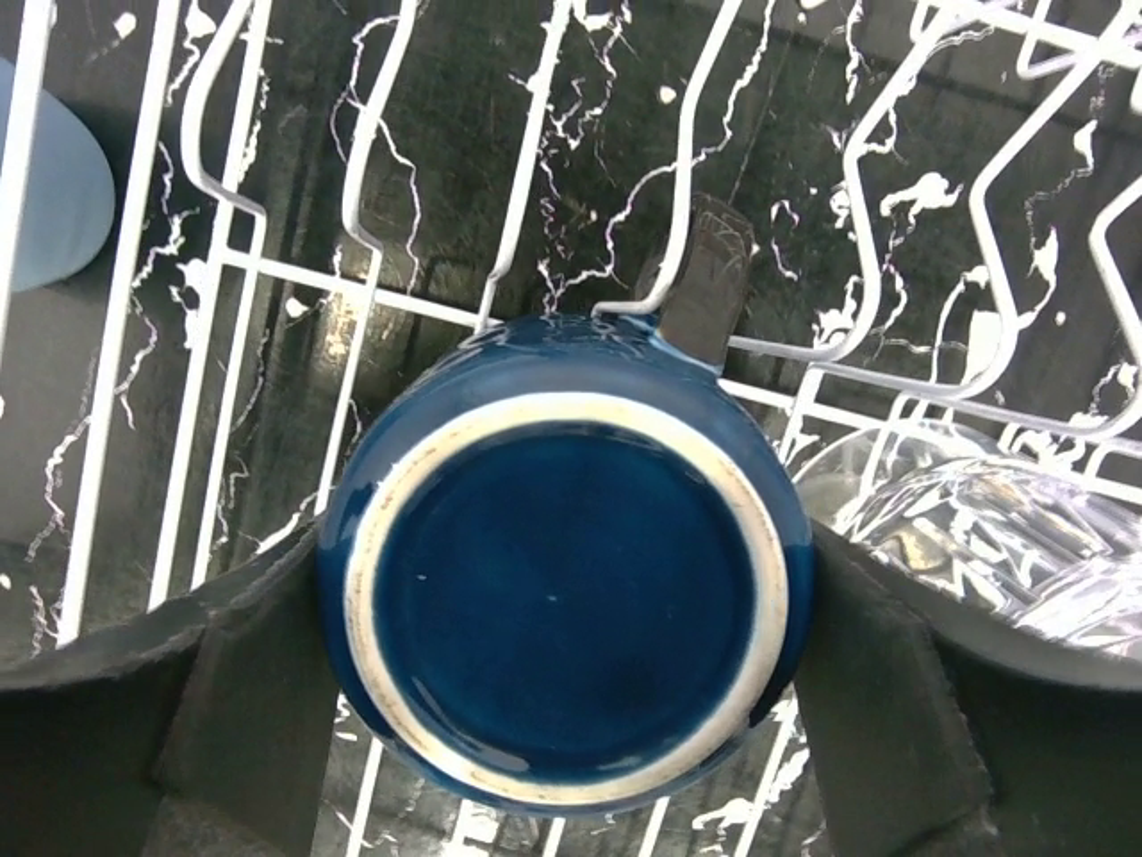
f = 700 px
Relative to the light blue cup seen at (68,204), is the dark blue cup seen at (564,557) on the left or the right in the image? Right
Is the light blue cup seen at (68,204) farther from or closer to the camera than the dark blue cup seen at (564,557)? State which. Farther
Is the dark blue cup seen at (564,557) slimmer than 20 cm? Yes
